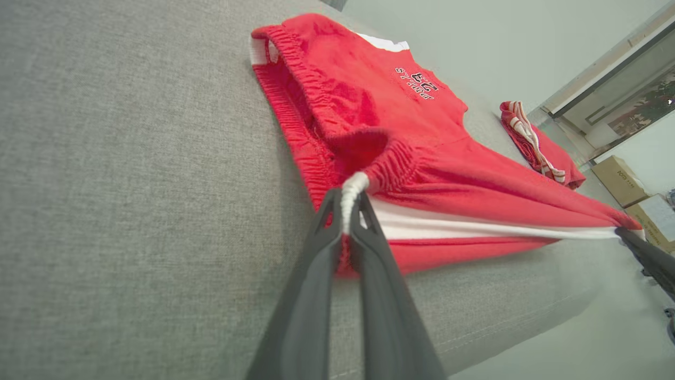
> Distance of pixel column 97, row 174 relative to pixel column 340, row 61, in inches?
7
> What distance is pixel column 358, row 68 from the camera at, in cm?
23
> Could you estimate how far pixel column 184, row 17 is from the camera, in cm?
18
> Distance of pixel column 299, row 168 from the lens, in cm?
16
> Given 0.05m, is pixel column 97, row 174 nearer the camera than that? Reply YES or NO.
NO
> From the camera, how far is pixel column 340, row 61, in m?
0.22
